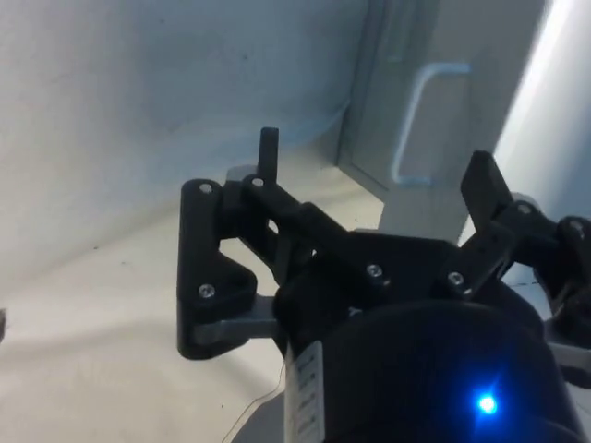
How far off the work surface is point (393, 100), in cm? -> 6.0
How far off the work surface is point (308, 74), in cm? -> 0.0
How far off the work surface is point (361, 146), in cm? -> 3.0
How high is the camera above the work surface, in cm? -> 41.2
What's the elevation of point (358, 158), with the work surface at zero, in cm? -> 3.0
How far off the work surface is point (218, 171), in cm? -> 0.0
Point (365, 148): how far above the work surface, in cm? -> 3.7
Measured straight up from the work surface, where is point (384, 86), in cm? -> 4.3
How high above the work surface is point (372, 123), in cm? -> 3.9
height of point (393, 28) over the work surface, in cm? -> 4.1
